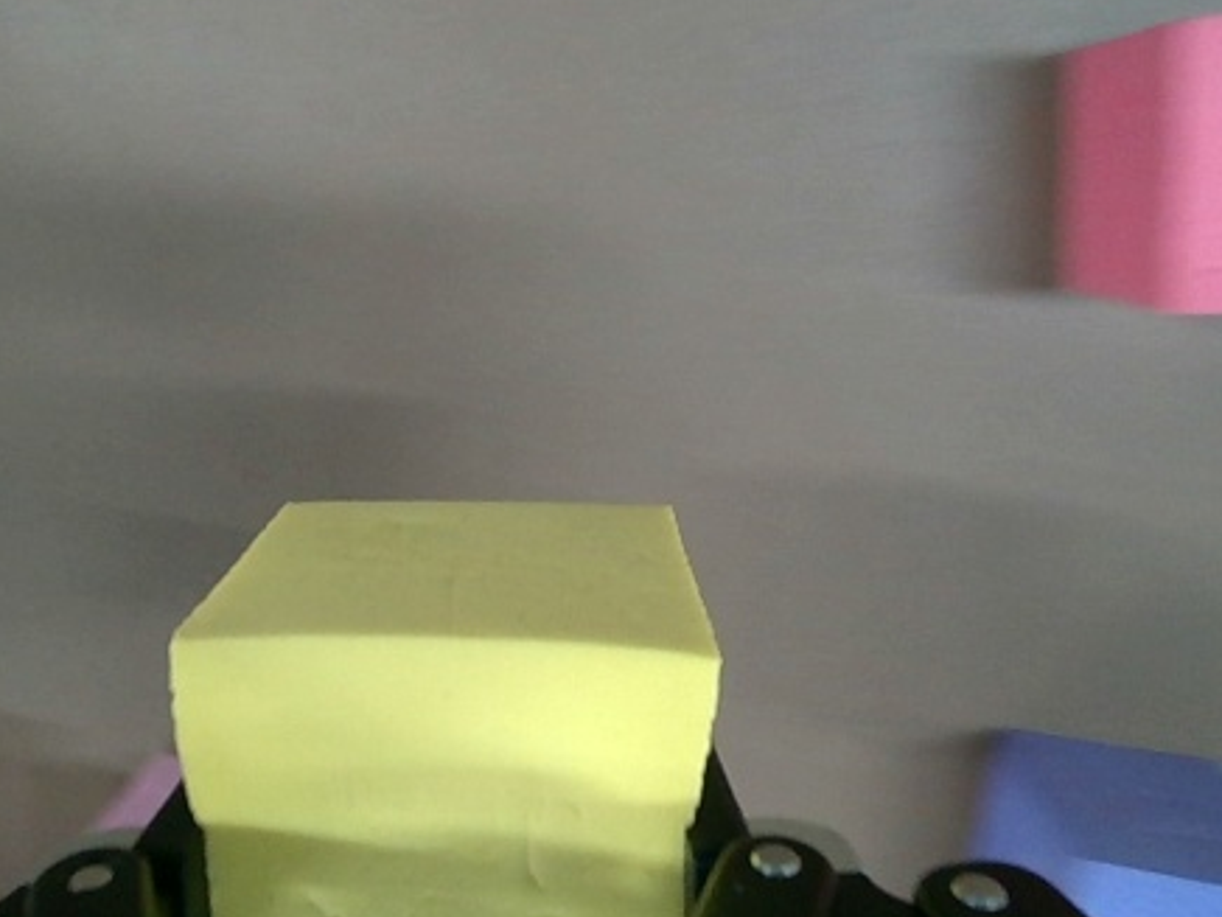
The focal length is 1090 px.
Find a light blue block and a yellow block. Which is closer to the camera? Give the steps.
Light blue block: at (1158, 842), depth ≈ 25.2 cm
Yellow block: at (444, 708), depth ≈ 12.2 cm
Compare the depths: 12.2 < 25.2
Closer to the camera: yellow block
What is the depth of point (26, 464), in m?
0.32
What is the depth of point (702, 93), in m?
0.28
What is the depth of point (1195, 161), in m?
0.21
